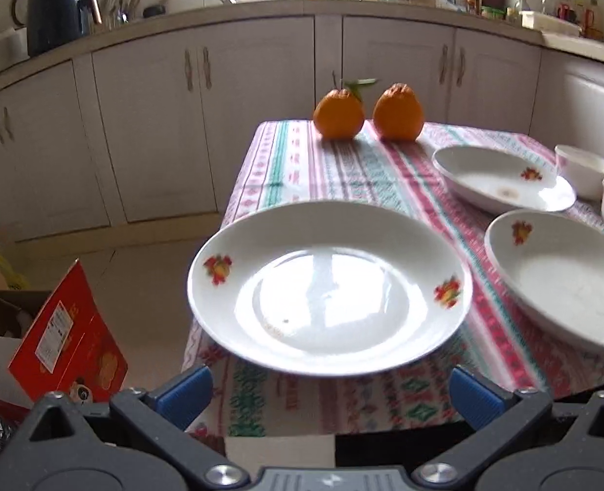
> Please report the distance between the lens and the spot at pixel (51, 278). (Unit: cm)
Somewhere near 123 cm.
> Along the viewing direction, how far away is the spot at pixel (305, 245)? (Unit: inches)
Depth: 12 in.
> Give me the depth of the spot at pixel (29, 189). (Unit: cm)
Looks like 118 cm.
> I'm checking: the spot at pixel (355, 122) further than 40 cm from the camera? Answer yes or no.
Yes
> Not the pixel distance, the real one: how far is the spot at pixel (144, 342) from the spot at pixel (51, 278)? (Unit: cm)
64 cm or so.
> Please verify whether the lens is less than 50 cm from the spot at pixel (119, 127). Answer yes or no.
No
